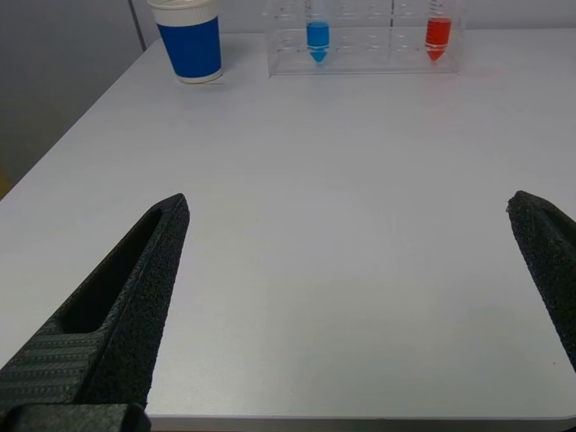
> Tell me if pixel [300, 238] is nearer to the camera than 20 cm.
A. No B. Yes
A
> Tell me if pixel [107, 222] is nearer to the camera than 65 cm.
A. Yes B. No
A
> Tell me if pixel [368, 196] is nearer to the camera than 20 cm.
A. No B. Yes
A
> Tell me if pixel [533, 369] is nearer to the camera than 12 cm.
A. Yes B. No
B
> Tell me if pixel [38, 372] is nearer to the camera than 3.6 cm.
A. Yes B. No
B
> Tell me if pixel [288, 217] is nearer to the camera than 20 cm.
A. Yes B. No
B
